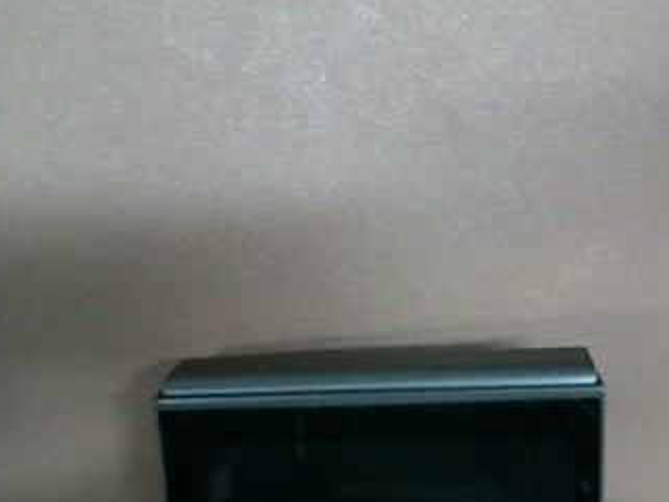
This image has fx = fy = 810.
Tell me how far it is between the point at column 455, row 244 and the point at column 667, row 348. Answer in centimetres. approximately 5.4 cm
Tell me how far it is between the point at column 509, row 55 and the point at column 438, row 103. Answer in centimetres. approximately 1.7 cm
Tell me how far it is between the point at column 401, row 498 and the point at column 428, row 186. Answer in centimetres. approximately 5.8 cm
